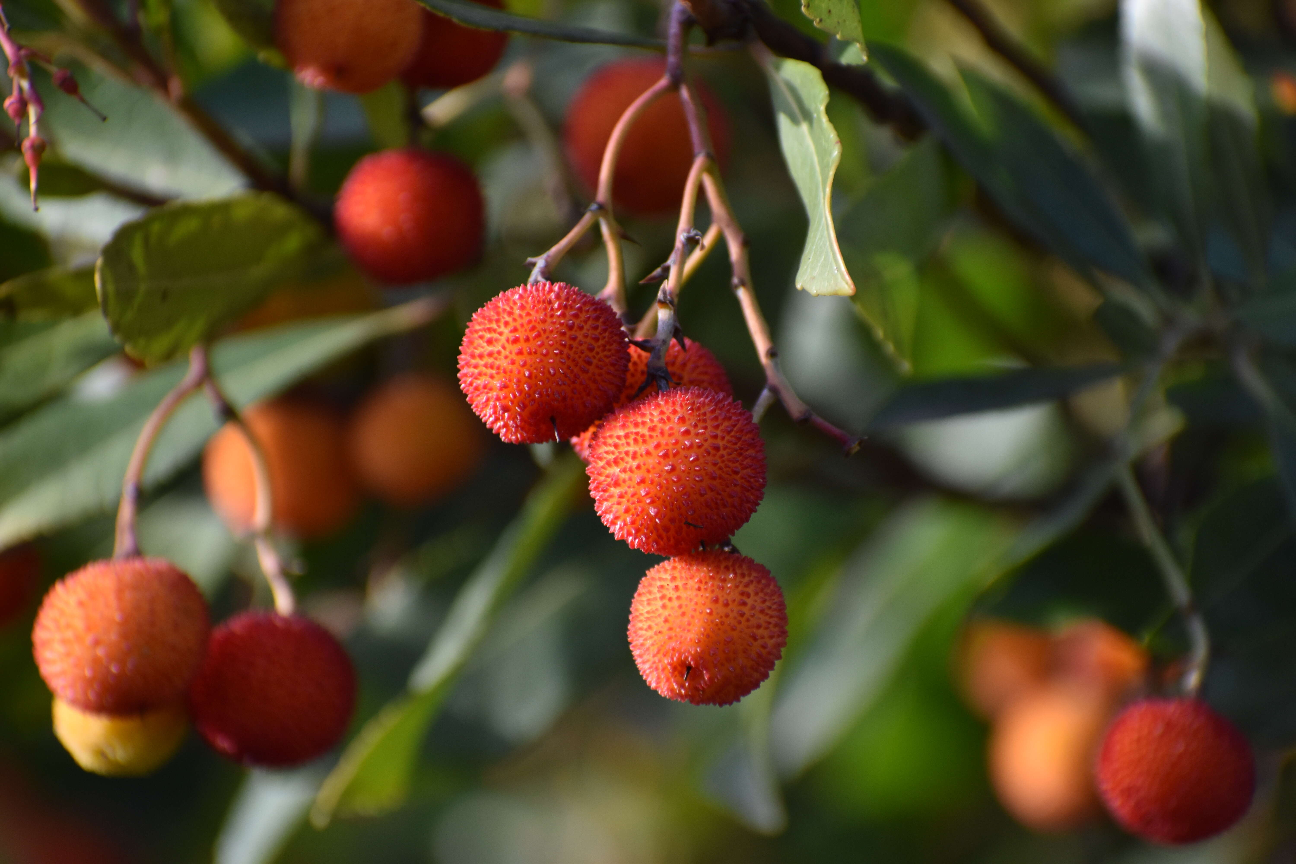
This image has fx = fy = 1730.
Check which of the textured orange fruit located at (121, 635) and the cluster of fruit located at (642, 477) is farther from the camera.
(1) the textured orange fruit
(2) the cluster of fruit
Answer: (1) the textured orange fruit
The textured orange fruit located at (121, 635) — how wide is it in reality?
(1) 7.7 centimetres
(2) 2.1 centimetres
(3) 4.0 centimetres
(4) 1.1 centimetres
Answer: (2) 2.1 centimetres
Planning a pinch grasp on the fruit stem located at (258, 503): how wide is it?
Answer: 0.3 centimetres
The length of the fruit stem located at (258, 503) is what?
(1) 9.0 centimetres
(2) 5.5 centimetres
(3) 2.1 centimetres
(4) 3.4 centimetres
Answer: (4) 3.4 centimetres
